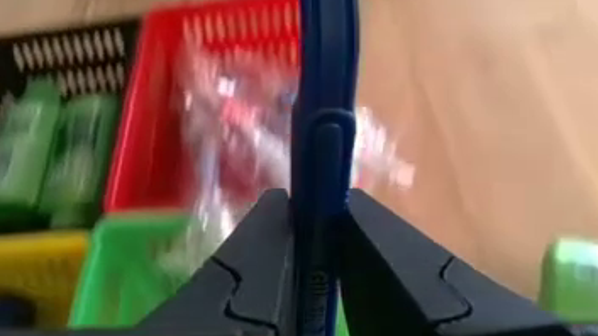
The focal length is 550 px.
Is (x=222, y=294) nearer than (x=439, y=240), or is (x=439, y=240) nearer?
(x=222, y=294)

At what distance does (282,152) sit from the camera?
0.226 m

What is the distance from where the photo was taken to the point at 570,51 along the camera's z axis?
335 mm

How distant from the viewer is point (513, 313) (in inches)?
2.50

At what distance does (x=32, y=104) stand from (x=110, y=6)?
13.9cm

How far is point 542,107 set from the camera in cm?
31.1

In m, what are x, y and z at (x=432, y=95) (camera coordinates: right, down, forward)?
(0.079, -0.043, 0.326)

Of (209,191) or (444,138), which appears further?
(444,138)

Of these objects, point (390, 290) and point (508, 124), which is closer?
point (390, 290)

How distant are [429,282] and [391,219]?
21 mm

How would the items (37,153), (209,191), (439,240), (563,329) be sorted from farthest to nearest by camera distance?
(37,153) → (439,240) → (209,191) → (563,329)

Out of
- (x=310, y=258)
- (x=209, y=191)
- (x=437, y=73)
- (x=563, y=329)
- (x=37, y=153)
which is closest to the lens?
(x=563, y=329)

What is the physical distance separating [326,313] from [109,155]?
231 millimetres

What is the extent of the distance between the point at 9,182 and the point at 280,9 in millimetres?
180

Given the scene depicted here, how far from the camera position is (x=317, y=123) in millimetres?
79

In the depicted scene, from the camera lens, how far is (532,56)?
336mm

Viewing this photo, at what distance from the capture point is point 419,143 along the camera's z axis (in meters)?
0.305

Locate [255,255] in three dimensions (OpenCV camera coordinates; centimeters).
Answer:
(-0.6, 1.2, 7.6)

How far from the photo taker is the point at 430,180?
0.290 m

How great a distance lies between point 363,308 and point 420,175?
0.216 metres

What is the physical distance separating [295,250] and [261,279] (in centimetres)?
1.9

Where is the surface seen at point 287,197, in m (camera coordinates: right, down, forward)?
(-0.002, 0.005, 0.100)

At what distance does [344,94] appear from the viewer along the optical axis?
0.253ft
